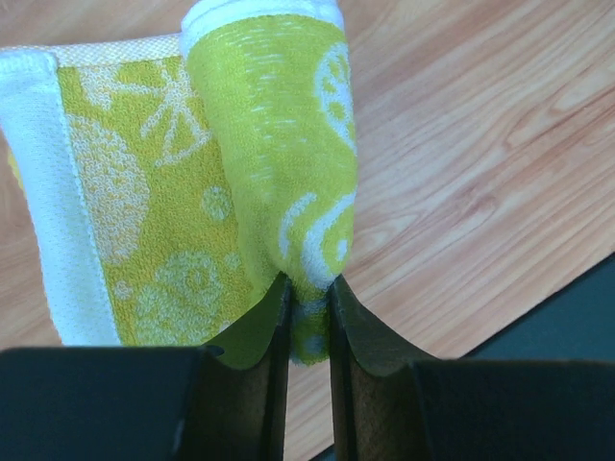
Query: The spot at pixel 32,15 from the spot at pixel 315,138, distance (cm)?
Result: Somewhere around 11.7 cm.
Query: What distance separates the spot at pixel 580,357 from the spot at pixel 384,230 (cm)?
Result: They're about 11.9 cm apart.
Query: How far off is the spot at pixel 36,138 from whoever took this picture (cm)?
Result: 12.7 cm or so.
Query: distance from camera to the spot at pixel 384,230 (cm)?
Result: 16.5 cm, roughly.
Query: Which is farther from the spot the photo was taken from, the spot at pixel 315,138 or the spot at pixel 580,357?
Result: the spot at pixel 580,357
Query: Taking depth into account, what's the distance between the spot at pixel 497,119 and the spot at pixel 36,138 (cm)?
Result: I get 17.7 cm.
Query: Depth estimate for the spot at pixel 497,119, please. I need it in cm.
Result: Depth: 15.9 cm.
